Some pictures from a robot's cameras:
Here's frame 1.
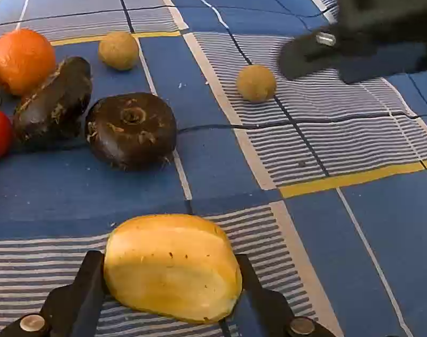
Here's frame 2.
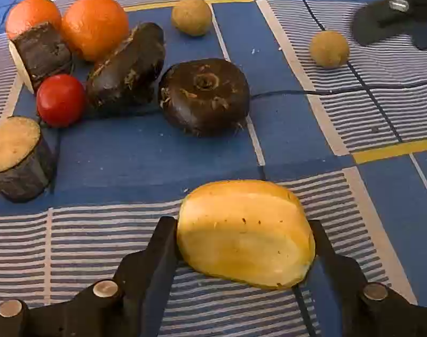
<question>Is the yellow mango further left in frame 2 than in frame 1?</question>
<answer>no</answer>
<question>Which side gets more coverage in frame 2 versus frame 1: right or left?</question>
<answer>left</answer>
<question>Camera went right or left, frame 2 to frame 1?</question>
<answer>right</answer>
